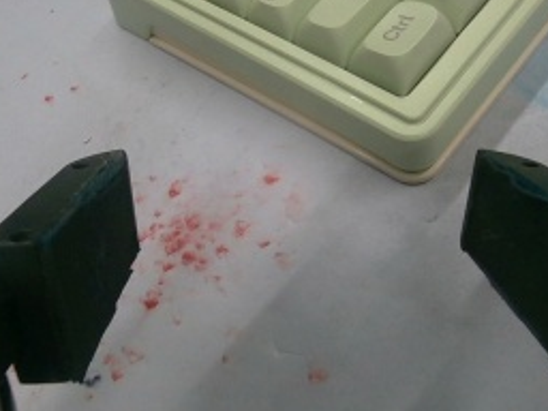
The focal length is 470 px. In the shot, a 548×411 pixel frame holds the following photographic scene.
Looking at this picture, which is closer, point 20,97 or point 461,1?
point 461,1

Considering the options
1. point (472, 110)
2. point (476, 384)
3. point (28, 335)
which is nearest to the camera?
point (28, 335)

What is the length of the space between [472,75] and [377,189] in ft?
0.121

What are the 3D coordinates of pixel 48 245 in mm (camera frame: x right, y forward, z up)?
(-34, 71, -6)

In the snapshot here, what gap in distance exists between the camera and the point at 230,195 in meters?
0.142

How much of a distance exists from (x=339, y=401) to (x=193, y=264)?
5.5 cm

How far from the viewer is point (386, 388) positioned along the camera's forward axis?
4.16 inches

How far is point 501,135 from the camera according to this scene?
12.5 cm

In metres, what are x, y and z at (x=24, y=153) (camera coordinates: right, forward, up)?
(-0.096, 0.179, 0.020)

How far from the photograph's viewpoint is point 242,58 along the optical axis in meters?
0.139

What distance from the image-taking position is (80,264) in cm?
8.0

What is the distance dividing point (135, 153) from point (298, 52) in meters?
0.069

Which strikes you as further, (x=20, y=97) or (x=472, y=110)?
(x=20, y=97)

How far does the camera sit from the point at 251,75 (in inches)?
5.68

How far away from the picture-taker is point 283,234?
0.131m

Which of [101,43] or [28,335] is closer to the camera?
[28,335]

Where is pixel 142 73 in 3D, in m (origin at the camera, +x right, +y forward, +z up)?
(-0.051, 0.180, 0.051)

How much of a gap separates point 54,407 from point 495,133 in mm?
142

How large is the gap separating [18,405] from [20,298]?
8.0 cm

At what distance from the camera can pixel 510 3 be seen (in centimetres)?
11.7

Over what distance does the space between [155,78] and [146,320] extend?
0.093 meters

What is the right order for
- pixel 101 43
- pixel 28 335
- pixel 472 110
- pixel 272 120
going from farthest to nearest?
pixel 101 43 > pixel 272 120 > pixel 472 110 > pixel 28 335

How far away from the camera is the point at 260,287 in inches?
4.96
